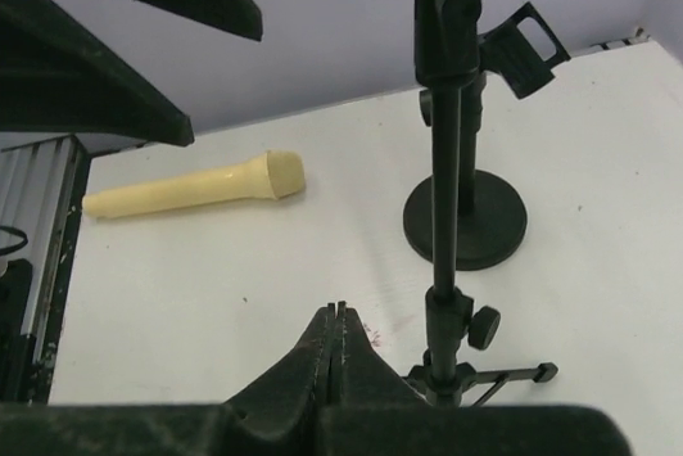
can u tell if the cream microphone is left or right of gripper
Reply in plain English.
My answer: left.
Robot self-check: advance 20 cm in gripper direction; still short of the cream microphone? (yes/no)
yes
